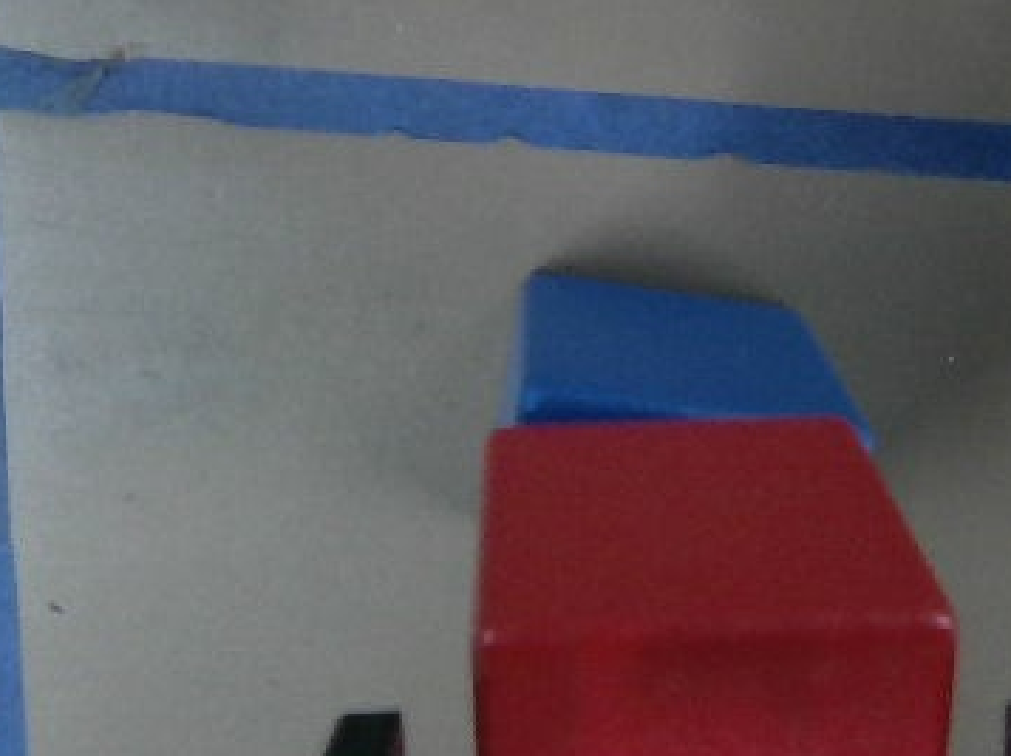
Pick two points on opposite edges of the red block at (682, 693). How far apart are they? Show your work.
Physical span ≈ 4.5 cm
Opposite edges: (477, 693), (950, 693)
Apparent span = 950 - 477 = 473 px
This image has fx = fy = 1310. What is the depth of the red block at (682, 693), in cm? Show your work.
Distance from the camera = focal length · physical span / apparent span = 1310 · 4.5 / 473 = 12.5 cm
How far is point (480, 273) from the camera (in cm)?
22.1
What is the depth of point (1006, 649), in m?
0.25
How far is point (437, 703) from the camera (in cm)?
24.8
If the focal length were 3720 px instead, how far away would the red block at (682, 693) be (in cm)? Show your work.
Distance from the camera = focal length · physical span / apparent span = 3720 · 4.5 / 473 = 35.4 cm
